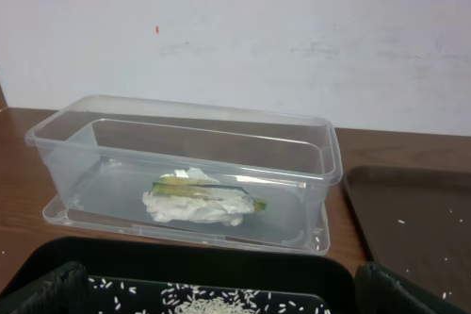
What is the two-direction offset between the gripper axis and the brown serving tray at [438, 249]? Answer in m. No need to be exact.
right by 0.23 m / down by 0.15 m
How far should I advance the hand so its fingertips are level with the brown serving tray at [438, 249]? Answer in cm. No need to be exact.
roughly 18 cm
